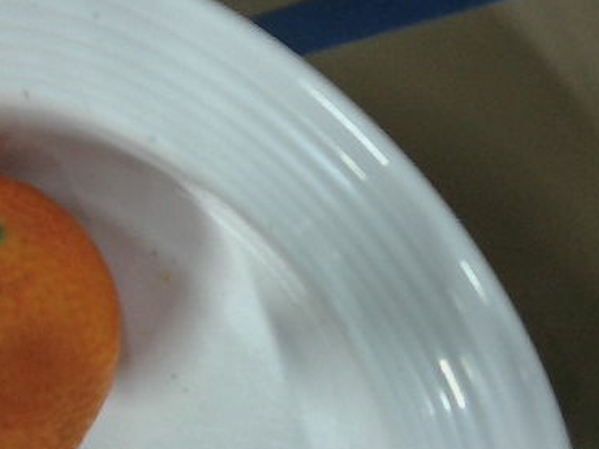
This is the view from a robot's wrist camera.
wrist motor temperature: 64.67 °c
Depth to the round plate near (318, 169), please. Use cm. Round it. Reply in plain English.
12 cm from the camera.
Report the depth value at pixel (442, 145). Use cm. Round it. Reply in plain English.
Around 14 cm.
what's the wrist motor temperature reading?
64.67 °c
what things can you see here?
there's an orange fruit, a white plate, and a brownish surface with a blue stripe.
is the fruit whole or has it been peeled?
the part in view still has its peel on.
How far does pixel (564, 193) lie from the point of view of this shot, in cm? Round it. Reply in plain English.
13 cm.
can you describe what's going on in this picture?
an orange fruit sits on a white plate with ridged rings around its rim, and both are cut off by the edge of the frame. the plate rests on a dull brownish surface with a blue stripe near the top. the picture is a bit blurry, with light glinting off the rim.
